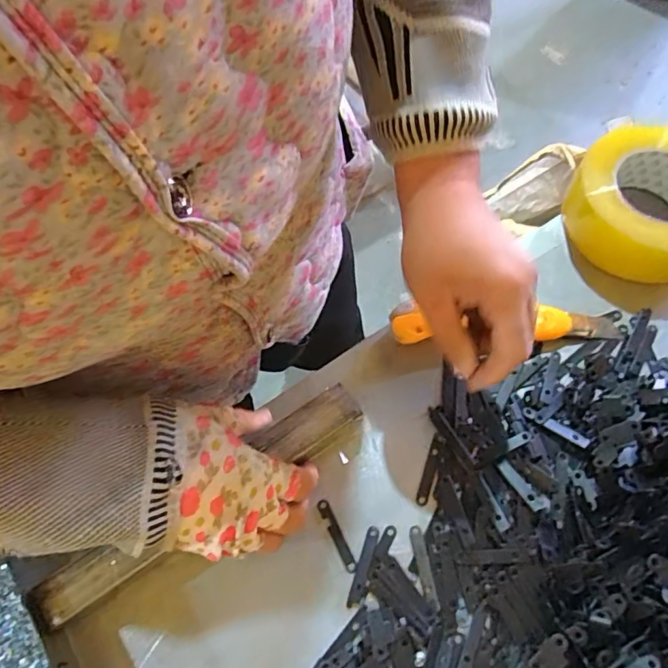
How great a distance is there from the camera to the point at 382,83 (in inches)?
12.12

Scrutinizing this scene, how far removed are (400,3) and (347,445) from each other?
286 mm

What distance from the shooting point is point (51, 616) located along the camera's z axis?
0.321m

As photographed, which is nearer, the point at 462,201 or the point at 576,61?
the point at 462,201

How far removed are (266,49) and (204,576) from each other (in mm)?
319

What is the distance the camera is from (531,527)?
0.358 m

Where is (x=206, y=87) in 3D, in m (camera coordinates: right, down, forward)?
(-0.046, -0.089, 0.191)

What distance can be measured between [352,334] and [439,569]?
0.500 metres

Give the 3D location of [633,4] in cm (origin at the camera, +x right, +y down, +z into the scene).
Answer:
(105.1, -115.1, 181.7)

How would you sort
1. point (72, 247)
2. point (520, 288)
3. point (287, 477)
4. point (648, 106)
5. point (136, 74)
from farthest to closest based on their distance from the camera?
point (648, 106) > point (287, 477) > point (520, 288) > point (72, 247) > point (136, 74)

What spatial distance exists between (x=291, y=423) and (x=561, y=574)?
207 millimetres

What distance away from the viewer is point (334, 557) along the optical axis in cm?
35.9

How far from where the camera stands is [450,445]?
383 millimetres

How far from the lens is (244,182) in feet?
0.764

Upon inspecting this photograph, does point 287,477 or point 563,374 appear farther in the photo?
point 563,374

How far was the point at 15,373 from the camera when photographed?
0.746ft

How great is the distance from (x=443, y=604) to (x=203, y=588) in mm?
162

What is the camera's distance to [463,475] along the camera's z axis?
1.223 ft

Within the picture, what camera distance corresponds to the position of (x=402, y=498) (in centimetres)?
37.3

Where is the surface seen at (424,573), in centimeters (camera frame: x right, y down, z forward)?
(6.2, 16.5, 35.0)

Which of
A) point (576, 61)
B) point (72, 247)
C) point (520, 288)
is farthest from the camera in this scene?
point (576, 61)

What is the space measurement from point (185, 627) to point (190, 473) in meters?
0.125

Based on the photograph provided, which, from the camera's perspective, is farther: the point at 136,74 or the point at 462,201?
the point at 462,201
